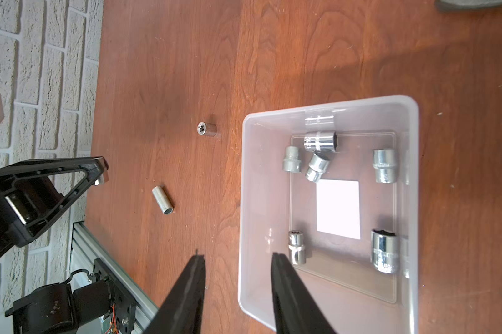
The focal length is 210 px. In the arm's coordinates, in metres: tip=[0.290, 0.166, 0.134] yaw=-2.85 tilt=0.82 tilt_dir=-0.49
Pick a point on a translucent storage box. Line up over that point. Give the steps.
Translucent storage box: pixel (367, 302)
Going straight down, the gripper lands at: (323, 216)
Error right in the picture ≈ 0.034 m
Error up in the picture ≈ -0.058 m
Picture right, in the arm's axes = (cos(yaw), sin(yaw)) = (cos(-2.85), sin(-2.85)) = (-0.958, -0.287)
Picture up, in the arm's axes = (-sin(yaw), cos(yaw)) = (0.287, -0.958)
Move = error right × picture right + error up × picture up = 0.034 × (-0.958, -0.287) + (-0.058) × (0.287, -0.958) = (-0.049, 0.046) m
New position = tip + move = (0.290, 0.166) + (-0.049, 0.046) = (0.241, 0.212) m
Length of the move = √((-0.049)² + 0.046²) = 0.067 m
Lined up before moving (within 0.02 m)? 0.067 ≥ 0.02, so no
